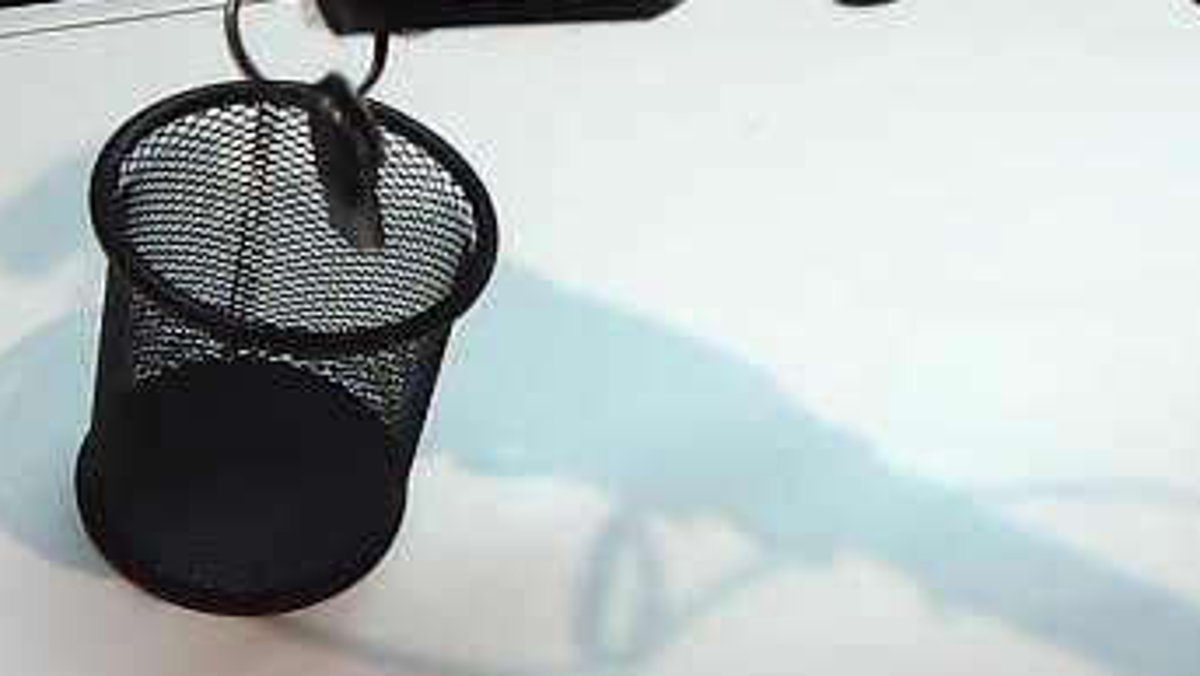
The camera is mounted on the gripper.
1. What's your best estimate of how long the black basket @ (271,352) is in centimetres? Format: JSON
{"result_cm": 12.7}
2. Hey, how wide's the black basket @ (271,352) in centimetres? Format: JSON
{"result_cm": 7.4}
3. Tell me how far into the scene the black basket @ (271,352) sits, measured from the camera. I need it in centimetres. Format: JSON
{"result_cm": 33.4}
